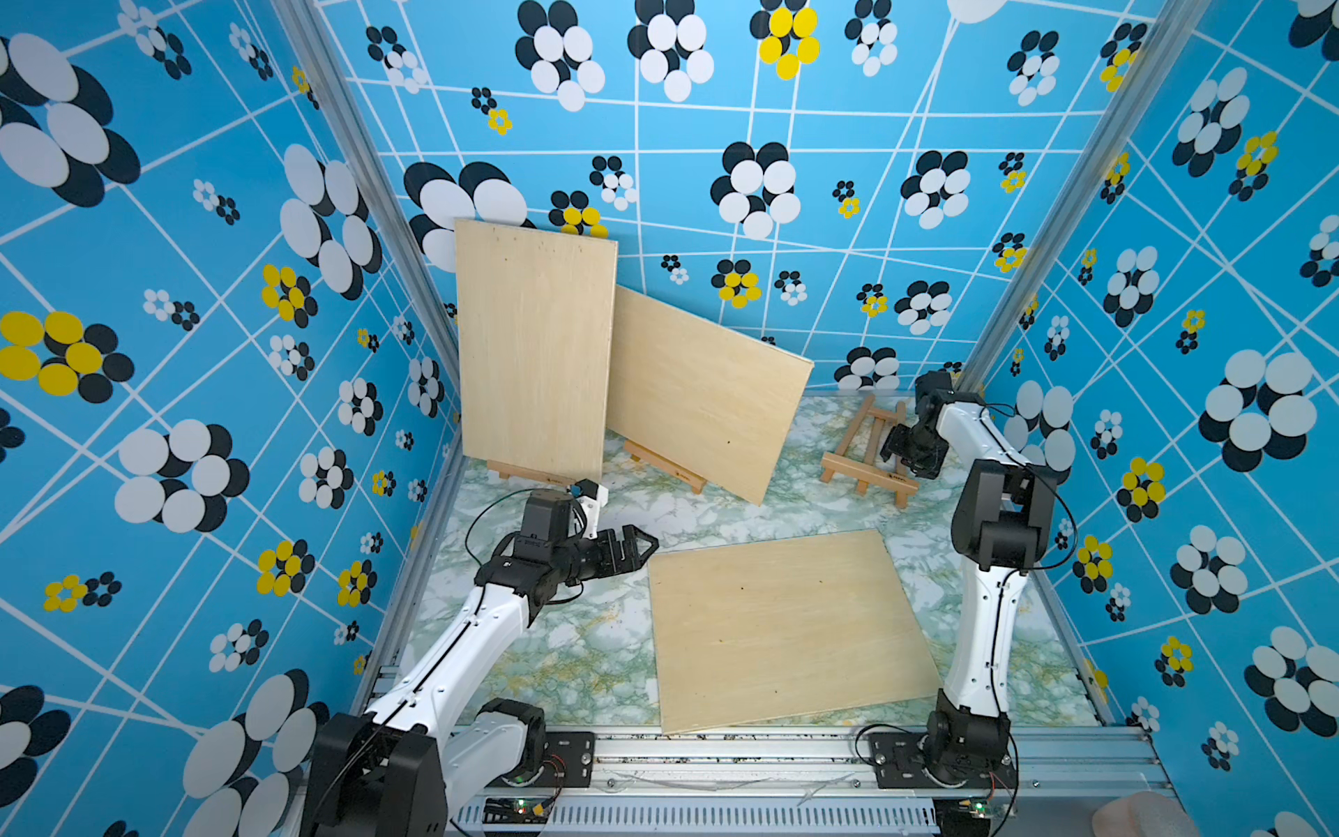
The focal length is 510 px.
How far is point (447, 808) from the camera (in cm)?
44.5
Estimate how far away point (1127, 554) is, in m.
0.805
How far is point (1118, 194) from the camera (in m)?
0.819
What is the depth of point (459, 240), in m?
0.887
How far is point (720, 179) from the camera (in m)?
0.896
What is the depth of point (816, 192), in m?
0.911
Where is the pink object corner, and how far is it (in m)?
(1132, 813), 0.647 m
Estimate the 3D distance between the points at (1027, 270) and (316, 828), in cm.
128.1
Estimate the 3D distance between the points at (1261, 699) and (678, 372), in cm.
89.5
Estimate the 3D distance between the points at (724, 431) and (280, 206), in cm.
73.3
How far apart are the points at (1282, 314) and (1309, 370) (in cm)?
7.4
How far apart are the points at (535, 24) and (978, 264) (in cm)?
87.4
